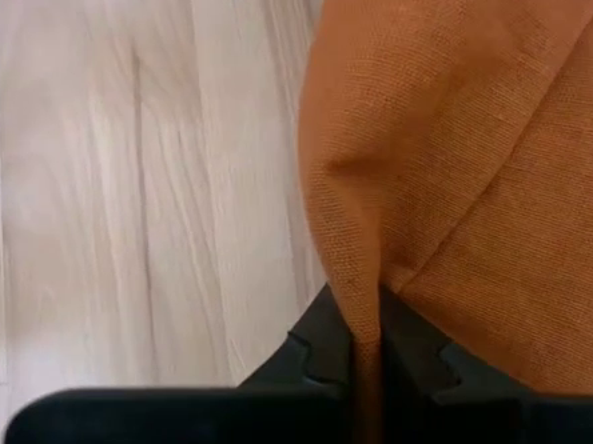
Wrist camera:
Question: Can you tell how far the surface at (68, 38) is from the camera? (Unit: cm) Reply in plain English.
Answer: Roughly 13.7 cm from the viewpoint.

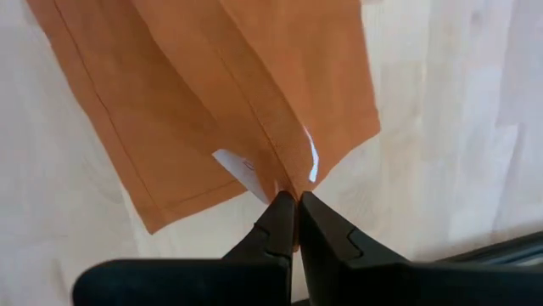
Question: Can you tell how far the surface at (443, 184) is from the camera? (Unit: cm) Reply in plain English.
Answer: Roughly 29.3 cm from the viewpoint.

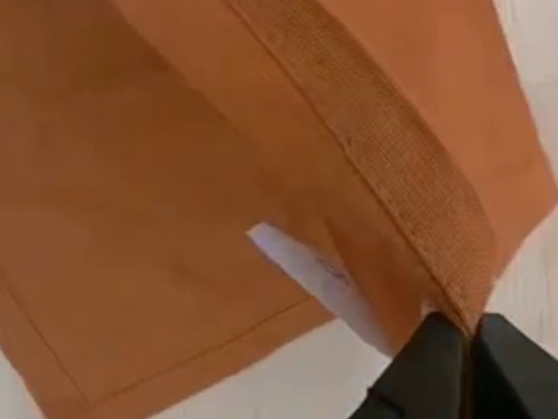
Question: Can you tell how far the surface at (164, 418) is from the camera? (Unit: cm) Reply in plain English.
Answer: Roughly 26.8 cm from the viewpoint.

